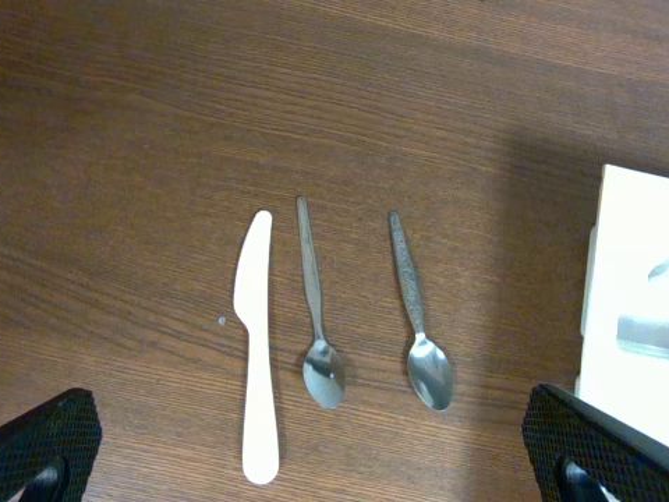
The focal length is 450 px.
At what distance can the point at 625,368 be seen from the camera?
310mm

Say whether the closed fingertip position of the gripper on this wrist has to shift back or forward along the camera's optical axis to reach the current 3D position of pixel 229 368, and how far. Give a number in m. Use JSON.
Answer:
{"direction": "forward", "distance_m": 0.197}

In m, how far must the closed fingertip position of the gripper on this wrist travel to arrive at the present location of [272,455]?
0.213

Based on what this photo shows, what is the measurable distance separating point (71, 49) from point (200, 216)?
0.535 feet

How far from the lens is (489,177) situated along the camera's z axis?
33.3 centimetres

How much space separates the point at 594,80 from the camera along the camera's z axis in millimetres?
355

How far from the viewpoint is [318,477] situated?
11.18 inches

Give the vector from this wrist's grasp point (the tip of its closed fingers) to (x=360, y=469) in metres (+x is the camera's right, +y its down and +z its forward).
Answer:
(0.021, 0.105, 0.192)

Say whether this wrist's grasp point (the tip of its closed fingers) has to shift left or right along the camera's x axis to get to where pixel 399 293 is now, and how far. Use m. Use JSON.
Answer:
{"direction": "right", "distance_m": 0.049}

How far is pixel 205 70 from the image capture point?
0.331 meters

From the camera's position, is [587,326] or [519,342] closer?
[587,326]

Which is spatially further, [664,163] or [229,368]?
[664,163]

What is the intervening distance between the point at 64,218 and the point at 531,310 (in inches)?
12.88

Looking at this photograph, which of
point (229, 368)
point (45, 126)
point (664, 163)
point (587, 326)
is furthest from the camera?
point (664, 163)

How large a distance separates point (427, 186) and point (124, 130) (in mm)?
220

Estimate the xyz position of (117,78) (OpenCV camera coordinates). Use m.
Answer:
(-0.159, -0.126, 0.324)

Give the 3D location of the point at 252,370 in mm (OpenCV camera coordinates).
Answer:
(-53, 77, 292)

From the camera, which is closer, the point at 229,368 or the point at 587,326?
the point at 587,326

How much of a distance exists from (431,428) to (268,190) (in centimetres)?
19.3

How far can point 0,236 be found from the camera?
0.295 meters

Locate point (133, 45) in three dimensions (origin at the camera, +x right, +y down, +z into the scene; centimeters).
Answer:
(-15.1, -15.4, 33.1)

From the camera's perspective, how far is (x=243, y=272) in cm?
30.4

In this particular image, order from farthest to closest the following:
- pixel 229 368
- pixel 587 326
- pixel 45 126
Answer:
pixel 45 126, pixel 229 368, pixel 587 326

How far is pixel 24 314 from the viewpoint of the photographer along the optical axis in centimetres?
28.7

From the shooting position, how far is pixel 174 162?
31.5cm

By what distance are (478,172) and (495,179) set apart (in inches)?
0.52

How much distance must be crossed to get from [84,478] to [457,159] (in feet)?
0.997
